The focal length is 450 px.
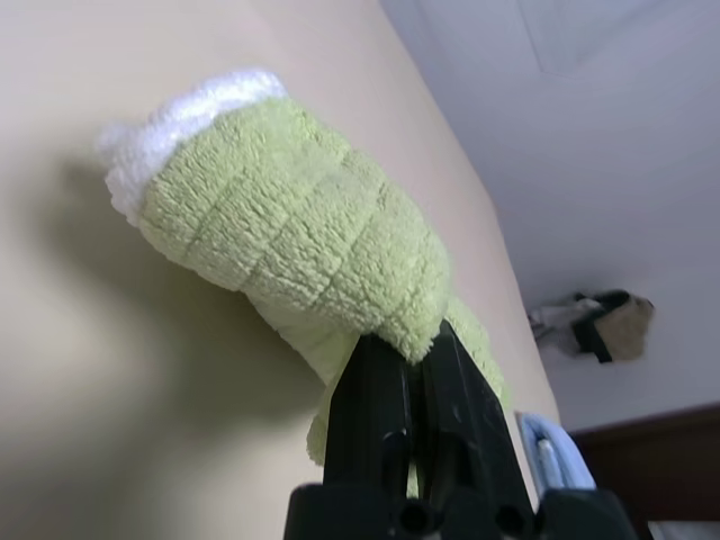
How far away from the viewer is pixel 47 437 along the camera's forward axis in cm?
12.2

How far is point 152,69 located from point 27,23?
0.180ft

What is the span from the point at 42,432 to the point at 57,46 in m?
0.14

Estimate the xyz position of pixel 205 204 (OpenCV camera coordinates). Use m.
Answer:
(-0.031, -0.015, 0.090)

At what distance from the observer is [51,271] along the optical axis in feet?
0.45

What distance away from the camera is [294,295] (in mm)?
93

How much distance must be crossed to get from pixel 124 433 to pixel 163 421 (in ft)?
0.05

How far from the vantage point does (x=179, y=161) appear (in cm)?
9.0

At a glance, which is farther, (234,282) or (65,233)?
(65,233)

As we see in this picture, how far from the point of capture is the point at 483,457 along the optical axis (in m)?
0.07

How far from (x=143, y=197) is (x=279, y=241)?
30mm

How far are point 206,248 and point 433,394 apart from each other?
0.05m

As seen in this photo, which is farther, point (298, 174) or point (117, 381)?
point (117, 381)

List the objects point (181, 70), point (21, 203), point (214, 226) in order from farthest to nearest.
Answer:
point (181, 70), point (21, 203), point (214, 226)

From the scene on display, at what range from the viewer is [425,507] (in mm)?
62

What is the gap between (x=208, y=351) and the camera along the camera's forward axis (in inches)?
7.07

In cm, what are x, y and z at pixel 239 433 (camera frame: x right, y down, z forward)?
(-4.9, 6.3, 17.8)

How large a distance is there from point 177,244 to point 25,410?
0.07 metres

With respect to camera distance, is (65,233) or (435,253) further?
(65,233)

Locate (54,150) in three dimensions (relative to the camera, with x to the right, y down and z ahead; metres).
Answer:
(-0.107, -0.044, 0.154)

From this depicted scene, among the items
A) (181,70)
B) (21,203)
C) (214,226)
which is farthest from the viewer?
(181,70)

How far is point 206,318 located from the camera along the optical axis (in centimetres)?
18.5

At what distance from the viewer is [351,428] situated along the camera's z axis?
77mm
